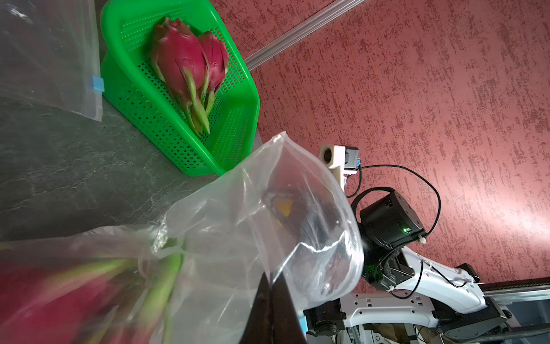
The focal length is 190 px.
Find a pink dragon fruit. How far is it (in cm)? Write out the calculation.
Position in the image: (178, 58)
Opposite edges: (166, 87), (208, 63)
Size in the image = sqrt((208 - 166)**2 + (87 - 63)**2) = 48 px
Real size ~ 8.6 cm
Distance = focal length * real size / size in the image = 190 * 8.6 / 48 = 34.0 cm
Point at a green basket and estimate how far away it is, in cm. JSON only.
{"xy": [209, 154], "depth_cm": 27.8}
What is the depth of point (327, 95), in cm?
72.1
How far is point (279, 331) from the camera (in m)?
0.061
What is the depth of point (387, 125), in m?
0.677
